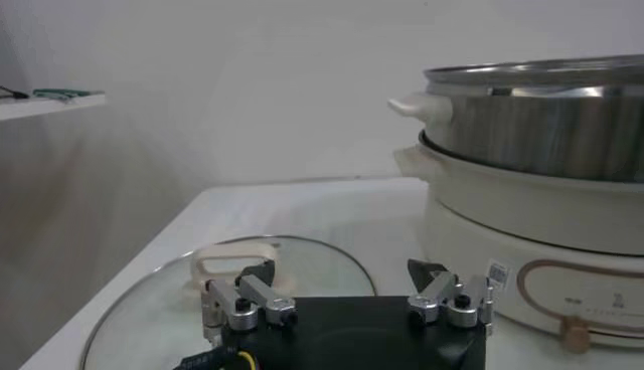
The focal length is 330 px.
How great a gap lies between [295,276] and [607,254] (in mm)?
291

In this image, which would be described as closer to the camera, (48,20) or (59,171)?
(48,20)

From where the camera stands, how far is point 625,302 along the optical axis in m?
0.240

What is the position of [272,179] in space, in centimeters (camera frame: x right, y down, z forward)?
(-11.4, -1.9, 71.1)

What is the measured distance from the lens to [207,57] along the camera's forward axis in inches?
24.62

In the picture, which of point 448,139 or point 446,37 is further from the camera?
point 446,37

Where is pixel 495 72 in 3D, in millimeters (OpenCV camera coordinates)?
(127, -86, 245)

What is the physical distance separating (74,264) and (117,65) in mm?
494

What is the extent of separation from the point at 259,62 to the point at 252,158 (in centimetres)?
19.0

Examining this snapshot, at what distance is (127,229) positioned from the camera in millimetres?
755

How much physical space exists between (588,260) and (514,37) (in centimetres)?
51.3

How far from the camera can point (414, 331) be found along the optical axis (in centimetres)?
14.3

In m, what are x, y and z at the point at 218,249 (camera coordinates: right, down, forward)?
(-0.105, 0.061, 0.327)

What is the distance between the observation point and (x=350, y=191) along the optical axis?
25.40 inches

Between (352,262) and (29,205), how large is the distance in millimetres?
772

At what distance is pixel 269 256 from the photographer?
0.320 m

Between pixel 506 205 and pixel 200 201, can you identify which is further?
pixel 200 201

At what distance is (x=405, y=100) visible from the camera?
0.324m

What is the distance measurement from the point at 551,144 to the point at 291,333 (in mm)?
214

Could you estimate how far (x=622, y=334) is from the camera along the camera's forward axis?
25.0cm

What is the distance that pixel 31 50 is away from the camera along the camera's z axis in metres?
0.624

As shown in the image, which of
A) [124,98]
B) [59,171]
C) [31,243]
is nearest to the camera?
[124,98]

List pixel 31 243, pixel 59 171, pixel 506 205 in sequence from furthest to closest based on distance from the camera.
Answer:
1. pixel 31 243
2. pixel 59 171
3. pixel 506 205
